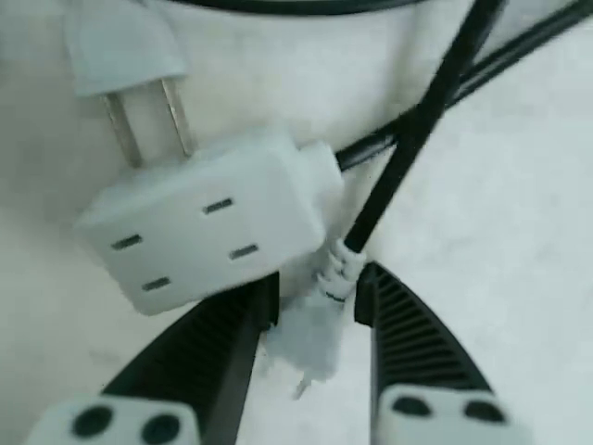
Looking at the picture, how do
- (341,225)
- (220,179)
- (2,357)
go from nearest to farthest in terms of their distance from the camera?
(220,179) → (341,225) → (2,357)

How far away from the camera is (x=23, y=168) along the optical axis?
0.100 metres

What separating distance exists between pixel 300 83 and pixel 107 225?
49 mm

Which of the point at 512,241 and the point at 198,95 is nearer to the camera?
the point at 198,95

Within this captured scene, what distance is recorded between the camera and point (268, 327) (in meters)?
0.124

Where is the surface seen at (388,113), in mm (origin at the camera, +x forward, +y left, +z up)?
(93, -18, 24)

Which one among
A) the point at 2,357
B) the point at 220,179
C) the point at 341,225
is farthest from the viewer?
the point at 2,357

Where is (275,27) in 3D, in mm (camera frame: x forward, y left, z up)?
(83, 6, 39)

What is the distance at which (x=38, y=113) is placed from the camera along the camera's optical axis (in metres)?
0.093

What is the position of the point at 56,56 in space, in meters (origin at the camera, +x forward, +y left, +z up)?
(0.086, 0.051, 0.034)

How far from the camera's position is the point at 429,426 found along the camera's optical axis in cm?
6.9

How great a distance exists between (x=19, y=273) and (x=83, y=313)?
0.021 metres

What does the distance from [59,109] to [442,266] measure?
4.01 inches

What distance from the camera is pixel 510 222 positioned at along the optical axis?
10.8cm

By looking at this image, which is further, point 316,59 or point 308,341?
point 308,341

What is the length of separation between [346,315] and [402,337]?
3.3 cm

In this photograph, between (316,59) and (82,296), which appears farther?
(82,296)

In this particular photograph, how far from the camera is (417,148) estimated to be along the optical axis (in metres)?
0.090

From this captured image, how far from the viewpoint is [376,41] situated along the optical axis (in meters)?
0.085

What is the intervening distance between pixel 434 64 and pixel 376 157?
23mm

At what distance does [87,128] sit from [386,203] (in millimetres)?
70

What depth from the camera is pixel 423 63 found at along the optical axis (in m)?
0.087

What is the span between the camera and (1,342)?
0.438ft
